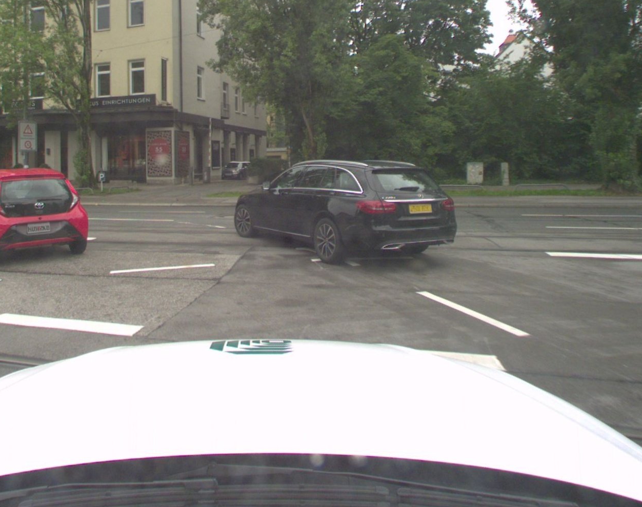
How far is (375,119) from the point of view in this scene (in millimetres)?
25570

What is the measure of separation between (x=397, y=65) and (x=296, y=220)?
2104 centimetres

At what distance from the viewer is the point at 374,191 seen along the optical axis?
6653 millimetres

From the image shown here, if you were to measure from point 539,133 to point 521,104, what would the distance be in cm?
157

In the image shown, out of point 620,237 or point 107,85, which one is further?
point 107,85

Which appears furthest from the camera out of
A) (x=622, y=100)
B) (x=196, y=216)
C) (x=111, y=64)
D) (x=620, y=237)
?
(x=111, y=64)

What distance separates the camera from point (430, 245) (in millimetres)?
6652

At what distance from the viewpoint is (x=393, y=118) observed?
26.5 m

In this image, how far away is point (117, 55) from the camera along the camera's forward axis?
28.4 m

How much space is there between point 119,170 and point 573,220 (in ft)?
99.1

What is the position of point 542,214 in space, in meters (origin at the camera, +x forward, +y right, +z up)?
(14.20, 5.66, 1.14)

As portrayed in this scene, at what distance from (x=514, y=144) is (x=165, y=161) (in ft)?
62.8

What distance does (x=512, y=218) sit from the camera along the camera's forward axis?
13089 mm

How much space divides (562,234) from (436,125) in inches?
702

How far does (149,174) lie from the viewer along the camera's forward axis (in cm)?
2932

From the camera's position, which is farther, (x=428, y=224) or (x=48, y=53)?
(x=48, y=53)

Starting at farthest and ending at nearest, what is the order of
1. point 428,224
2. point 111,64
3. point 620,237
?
1. point 111,64
2. point 620,237
3. point 428,224

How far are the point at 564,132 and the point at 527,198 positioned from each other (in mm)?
8669

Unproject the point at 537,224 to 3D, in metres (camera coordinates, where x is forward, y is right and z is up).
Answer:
(11.75, 4.57, 0.73)

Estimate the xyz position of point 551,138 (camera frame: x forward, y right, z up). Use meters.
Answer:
(25.35, 10.88, 5.64)

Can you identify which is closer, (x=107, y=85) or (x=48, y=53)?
(x=48, y=53)

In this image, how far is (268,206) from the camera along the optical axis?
8884 mm

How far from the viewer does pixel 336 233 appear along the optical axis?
7.19 m
